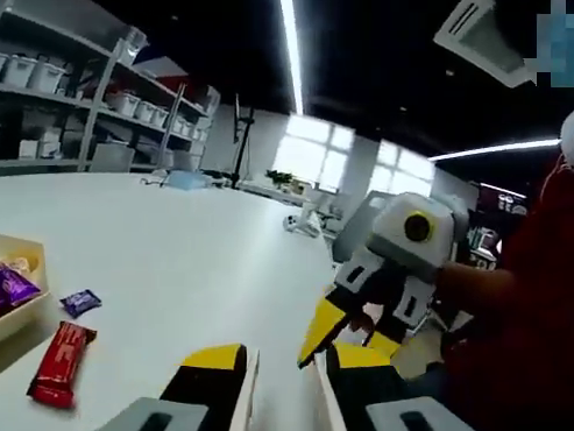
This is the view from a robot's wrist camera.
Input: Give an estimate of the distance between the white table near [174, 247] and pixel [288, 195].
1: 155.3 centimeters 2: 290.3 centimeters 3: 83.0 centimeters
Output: 2
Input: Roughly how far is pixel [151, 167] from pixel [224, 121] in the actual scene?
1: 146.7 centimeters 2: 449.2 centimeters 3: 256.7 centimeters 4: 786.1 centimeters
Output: 3
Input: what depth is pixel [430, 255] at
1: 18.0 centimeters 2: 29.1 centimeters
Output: 1
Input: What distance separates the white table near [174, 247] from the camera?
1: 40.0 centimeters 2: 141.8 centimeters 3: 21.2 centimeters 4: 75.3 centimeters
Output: 1
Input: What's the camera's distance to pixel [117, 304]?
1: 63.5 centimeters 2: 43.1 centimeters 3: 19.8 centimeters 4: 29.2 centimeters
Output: 3
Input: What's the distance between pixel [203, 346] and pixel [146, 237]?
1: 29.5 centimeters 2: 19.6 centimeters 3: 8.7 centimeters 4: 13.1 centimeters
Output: 1
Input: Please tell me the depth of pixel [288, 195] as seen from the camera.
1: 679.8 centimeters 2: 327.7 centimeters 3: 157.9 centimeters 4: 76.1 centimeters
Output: 2
